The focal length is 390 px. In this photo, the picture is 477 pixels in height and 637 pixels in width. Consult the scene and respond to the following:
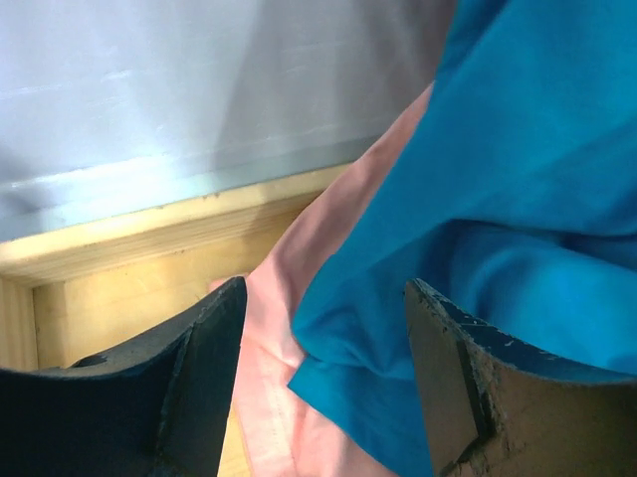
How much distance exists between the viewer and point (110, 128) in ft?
0.92

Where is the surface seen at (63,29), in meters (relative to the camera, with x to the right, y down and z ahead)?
(-0.141, -0.114, 0.208)

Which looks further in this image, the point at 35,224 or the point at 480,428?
the point at 35,224

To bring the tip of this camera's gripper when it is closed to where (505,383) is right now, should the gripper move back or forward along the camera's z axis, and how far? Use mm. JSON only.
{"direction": "back", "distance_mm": 83}

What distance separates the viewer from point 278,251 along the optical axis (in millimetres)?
255

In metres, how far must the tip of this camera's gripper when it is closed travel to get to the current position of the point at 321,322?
0.10

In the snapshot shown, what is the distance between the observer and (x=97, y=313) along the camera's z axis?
10.24 inches

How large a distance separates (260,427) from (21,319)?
164 mm

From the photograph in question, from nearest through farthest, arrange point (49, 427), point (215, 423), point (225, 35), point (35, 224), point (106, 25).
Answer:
point (49, 427), point (215, 423), point (106, 25), point (225, 35), point (35, 224)

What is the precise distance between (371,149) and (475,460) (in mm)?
205

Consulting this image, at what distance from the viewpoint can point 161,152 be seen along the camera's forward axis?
0.31 m

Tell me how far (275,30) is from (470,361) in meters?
0.24

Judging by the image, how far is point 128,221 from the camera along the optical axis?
24.0 centimetres

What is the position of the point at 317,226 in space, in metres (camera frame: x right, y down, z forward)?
(-0.004, -0.009, 0.256)

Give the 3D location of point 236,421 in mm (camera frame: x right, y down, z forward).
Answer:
(-56, 117, 246)

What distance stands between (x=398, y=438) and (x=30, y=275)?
9.81 inches

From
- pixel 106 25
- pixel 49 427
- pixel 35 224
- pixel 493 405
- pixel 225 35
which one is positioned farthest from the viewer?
pixel 35 224

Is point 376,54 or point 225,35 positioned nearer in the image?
point 225,35

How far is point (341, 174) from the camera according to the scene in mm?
259

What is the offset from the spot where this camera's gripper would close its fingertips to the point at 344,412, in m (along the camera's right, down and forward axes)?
(0.011, 0.082, 0.076)

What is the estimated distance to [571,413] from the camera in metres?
0.05

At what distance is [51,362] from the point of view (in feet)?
0.80

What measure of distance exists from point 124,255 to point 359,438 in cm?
19.3

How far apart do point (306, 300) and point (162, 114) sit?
173 millimetres

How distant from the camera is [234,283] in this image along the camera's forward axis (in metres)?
0.14

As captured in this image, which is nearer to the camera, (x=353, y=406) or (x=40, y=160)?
(x=353, y=406)

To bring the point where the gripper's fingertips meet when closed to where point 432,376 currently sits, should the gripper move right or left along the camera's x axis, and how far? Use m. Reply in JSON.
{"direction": "right", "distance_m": 0.030}
